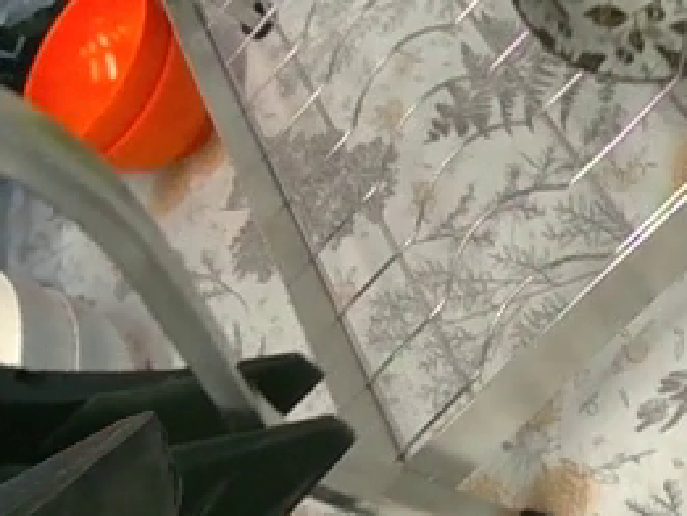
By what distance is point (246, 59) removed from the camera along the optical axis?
0.686 meters

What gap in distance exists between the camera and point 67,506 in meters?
0.115

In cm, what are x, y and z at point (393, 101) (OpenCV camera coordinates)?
(2.7, -7.9, 57.9)

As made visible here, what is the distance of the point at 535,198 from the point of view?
0.488 m

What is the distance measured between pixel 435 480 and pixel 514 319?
0.372 ft

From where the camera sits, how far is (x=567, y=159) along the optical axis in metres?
0.482

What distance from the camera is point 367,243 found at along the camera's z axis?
0.554 m

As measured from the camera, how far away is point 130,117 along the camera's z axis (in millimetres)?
633

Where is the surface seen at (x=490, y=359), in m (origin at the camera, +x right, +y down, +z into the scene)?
(0.063, 0.043, 0.473)

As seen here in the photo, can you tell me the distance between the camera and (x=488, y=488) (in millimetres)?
452

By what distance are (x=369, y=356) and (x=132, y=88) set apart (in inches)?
8.27

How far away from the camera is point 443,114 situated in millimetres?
549

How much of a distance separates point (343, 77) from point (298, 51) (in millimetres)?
49

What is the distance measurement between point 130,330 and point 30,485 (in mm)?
560

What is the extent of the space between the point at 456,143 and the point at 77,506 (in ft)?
1.412

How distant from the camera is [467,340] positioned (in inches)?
19.18

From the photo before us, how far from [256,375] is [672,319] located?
17.3cm

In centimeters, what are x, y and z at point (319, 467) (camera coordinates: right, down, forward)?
(-0.6, 5.9, 32.0)
